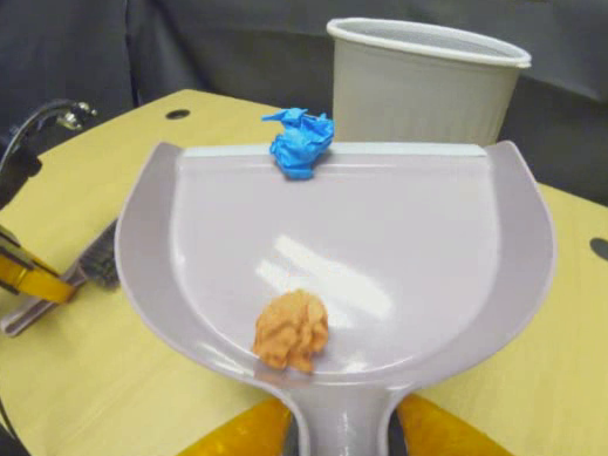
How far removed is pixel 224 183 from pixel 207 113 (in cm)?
66.2

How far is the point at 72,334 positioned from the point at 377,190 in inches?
13.51

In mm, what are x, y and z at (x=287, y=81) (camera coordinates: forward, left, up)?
(794, 40, 365)

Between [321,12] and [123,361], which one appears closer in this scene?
[123,361]

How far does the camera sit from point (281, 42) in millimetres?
738

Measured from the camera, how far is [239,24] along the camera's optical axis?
0.76 metres

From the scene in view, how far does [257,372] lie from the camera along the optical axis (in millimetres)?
141

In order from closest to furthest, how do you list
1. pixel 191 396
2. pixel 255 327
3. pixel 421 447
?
pixel 421 447 → pixel 255 327 → pixel 191 396

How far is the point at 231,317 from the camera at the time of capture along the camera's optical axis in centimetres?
17.3

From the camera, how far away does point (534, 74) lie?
1.632 ft

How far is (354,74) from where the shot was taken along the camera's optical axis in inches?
13.20

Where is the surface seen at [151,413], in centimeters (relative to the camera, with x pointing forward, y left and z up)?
(27.0, 13.2, -17.2)

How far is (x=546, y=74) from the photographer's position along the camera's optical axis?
19.14 inches

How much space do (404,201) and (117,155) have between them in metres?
0.62

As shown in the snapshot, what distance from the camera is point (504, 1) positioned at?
456 mm

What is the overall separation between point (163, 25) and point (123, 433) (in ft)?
3.49

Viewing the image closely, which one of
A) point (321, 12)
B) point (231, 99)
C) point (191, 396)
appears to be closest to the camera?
point (191, 396)

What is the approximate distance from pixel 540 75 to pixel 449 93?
0.35m

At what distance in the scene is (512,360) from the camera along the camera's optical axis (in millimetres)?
290

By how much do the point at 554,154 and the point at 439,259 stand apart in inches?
21.52

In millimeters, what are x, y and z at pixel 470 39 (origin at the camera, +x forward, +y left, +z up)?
(392, -197, 269)

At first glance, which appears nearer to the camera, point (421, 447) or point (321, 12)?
point (421, 447)

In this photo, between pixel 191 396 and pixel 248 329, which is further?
pixel 191 396
